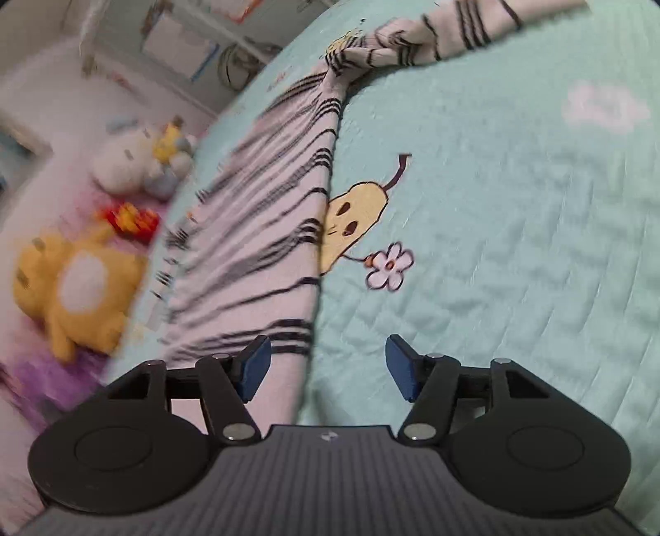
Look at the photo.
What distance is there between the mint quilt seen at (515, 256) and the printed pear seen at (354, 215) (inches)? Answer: 4.7in.
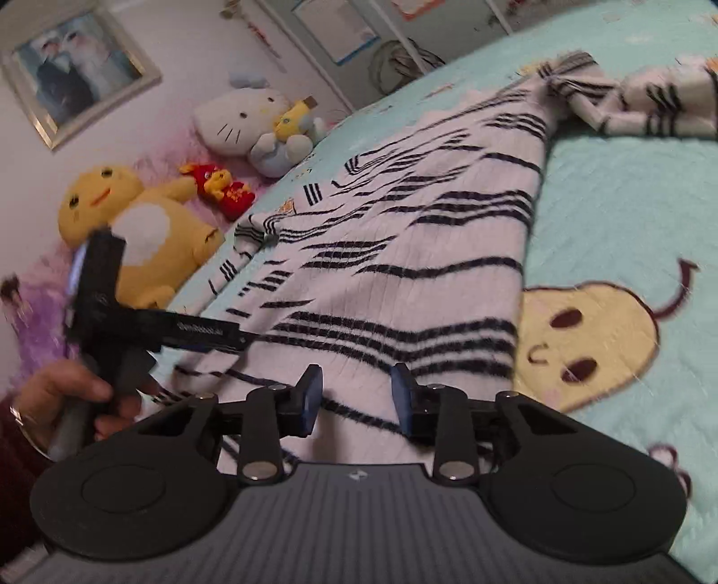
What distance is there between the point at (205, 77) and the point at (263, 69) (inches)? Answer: 18.8in.
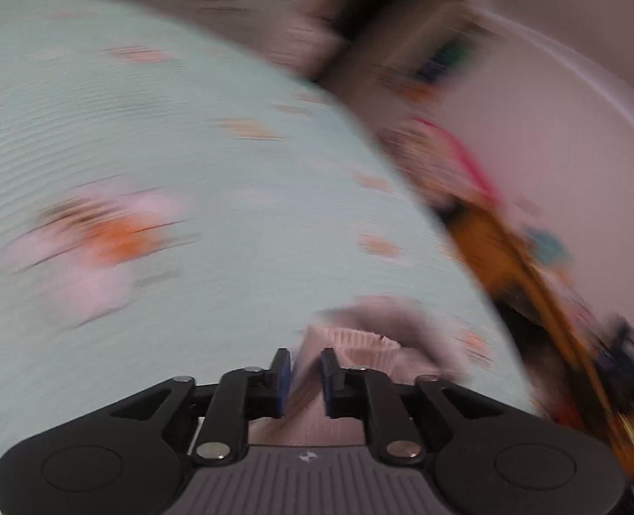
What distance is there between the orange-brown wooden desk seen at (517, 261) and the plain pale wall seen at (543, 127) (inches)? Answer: 49.5in.
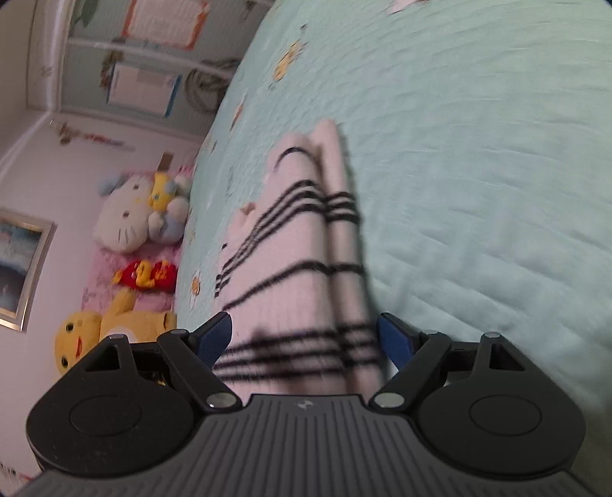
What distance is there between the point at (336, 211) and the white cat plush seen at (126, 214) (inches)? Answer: 58.2in.
